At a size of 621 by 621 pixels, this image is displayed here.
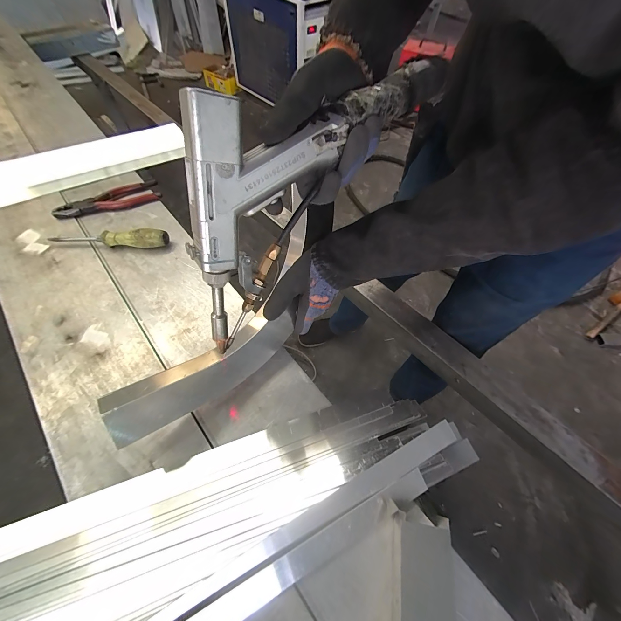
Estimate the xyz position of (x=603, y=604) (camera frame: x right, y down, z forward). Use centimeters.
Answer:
(81.0, 81.5, 73.9)

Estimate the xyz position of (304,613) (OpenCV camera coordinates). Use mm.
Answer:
(-6, 301, 265)

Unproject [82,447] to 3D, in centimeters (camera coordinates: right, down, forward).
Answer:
(-28.0, 16.8, 32.8)

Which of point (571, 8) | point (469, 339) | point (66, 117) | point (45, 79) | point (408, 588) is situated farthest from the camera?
point (45, 79)

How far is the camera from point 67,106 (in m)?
0.753

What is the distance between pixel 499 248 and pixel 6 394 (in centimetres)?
151.1

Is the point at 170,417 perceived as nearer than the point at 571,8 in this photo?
No

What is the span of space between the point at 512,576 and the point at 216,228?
1.175 meters

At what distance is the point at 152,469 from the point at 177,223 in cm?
41.9

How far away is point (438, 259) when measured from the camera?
0.999ft

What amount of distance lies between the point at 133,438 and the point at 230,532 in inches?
5.67

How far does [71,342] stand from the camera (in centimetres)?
39.5

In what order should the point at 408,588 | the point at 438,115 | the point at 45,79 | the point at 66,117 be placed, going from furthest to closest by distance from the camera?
the point at 45,79 → the point at 66,117 → the point at 438,115 → the point at 408,588

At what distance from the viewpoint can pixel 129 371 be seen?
377 millimetres

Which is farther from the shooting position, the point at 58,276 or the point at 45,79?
the point at 45,79

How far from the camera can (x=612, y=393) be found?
3.488ft

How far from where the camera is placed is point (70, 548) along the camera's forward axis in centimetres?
27.4

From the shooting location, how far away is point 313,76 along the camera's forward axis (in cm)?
22.9

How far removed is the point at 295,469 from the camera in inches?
12.67

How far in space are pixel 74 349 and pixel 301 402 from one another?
1.110 ft

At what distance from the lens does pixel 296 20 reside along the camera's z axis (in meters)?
1.466

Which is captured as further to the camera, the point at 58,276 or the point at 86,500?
the point at 58,276

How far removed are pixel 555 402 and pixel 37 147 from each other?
70.76 inches
